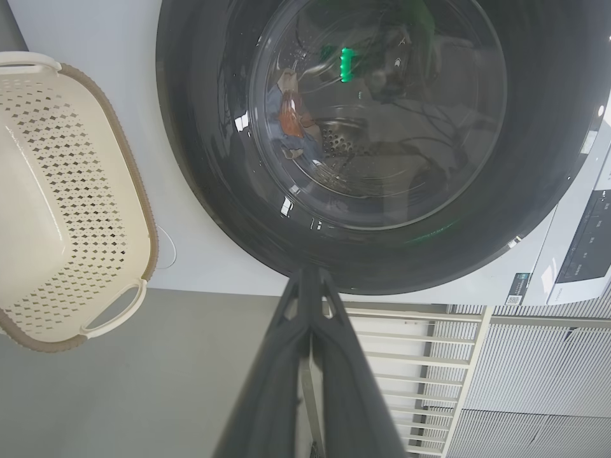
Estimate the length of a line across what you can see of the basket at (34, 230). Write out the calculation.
Physical span ≈ 29.7 cm
Endpoints: (34, 53), (34, 349)
Span in pixels = 349 − 53 = 296 px
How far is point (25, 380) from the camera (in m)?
0.390
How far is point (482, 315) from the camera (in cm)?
55.0
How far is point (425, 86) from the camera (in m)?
0.356
